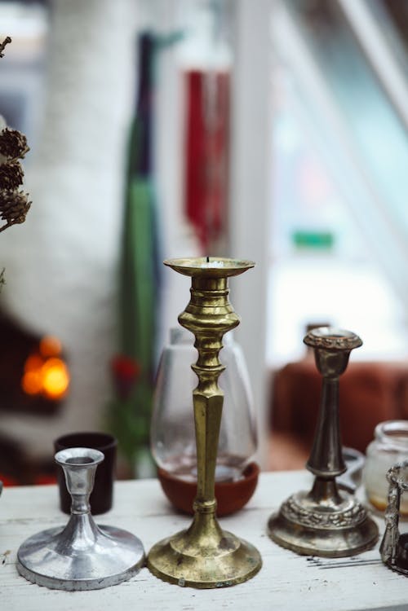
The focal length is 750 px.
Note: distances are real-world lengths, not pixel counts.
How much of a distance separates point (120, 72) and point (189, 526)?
1790 mm

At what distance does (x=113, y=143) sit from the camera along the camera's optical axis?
235cm

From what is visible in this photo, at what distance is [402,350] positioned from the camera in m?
4.06

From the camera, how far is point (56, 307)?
2367 mm

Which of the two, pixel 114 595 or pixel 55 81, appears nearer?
pixel 114 595

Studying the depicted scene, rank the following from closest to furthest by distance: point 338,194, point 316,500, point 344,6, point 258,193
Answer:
point 316,500 → point 258,193 → point 344,6 → point 338,194

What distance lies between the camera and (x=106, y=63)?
2311 millimetres

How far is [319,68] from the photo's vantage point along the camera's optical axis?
10.5 ft

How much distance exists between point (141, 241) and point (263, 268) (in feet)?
1.35

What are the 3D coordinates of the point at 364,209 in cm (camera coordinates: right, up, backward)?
(73, 44, -343)

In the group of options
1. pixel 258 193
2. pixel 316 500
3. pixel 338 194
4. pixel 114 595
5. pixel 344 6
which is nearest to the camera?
pixel 114 595

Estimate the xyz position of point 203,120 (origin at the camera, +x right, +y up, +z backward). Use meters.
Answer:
(0.00, 0.58, -2.36)

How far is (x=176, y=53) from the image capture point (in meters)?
2.37

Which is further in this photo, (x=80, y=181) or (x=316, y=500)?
(x=80, y=181)

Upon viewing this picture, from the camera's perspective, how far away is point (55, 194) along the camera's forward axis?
7.61 feet

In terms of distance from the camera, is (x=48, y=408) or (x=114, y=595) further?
(x=48, y=408)

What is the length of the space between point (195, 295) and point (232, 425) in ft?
0.76

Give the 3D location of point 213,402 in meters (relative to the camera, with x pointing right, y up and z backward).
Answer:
(0.01, -0.10, -0.79)

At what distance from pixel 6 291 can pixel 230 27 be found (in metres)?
1.03

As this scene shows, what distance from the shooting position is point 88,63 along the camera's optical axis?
230cm

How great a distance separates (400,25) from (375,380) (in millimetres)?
1202

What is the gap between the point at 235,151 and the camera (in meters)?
2.13

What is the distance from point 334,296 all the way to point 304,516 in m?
4.82
